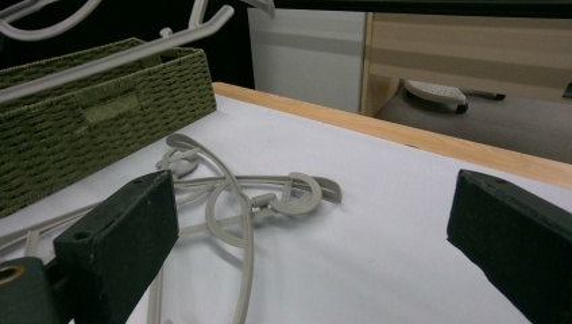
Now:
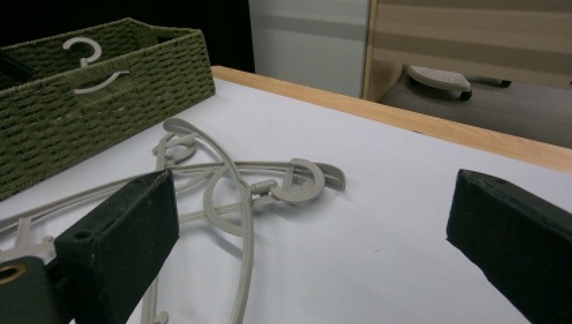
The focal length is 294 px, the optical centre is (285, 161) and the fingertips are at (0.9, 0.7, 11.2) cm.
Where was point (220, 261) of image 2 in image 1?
[221, 272]
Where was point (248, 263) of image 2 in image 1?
[249, 273]
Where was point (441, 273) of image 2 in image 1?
[436, 279]
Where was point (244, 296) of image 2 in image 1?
[245, 305]
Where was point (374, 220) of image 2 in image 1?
[370, 231]
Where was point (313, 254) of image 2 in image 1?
[311, 264]
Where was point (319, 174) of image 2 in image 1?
[316, 188]
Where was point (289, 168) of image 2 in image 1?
[287, 181]
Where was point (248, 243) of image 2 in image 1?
[249, 254]
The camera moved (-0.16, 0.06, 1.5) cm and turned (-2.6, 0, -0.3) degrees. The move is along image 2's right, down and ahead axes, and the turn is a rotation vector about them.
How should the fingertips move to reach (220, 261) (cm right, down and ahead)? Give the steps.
Same point in image 1: (221, 272)
Lens distortion: small
Without the rotation = (221, 272) rotated by (2.6, 0, 0.3) degrees = (221, 257)
Shift in y = 257 - 261 = -4 px, too small to triangulate
Depth ≈ 27.9 cm
Right of the camera = (x - centre x) × depth / focal length = (220 - 285) × 27.9 / 294 = -6.2 cm
Down from the camera = (y - centre y) × depth / focal length = (261 - 161) × 27.9 / 294 = 9.5 cm
From the fingertips = (right, down, depth) - fingertips = (-6.2, 9.5, 27.9) - (0.9, 0.7, 11.2) = (-7.1, 8.8, 16.7) cm
Between the fingers? no
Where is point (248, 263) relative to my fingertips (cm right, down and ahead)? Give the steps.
Same point in image 1: (249, 273)
Lens distortion: small
Without the rotation = (249, 273) rotated by (2.6, 0, 0.3) degrees = (249, 258)
Shift in y = 258 - 263 = -5 px, too small to triangulate
Depth ≈ 25.1 cm
Right of the camera = (x - centre x) × depth / focal length = (248 - 285) × 25.1 / 294 = -3.2 cm
Down from the camera = (y - centre y) × depth / focal length = (263 - 161) × 25.1 / 294 = 8.7 cm
From the fingertips = (right, down, depth) - fingertips = (-3.2, 8.7, 25.1) - (0.9, 0.7, 11.2) = (-4.1, 8.0, 13.9) cm
Between the fingers? no
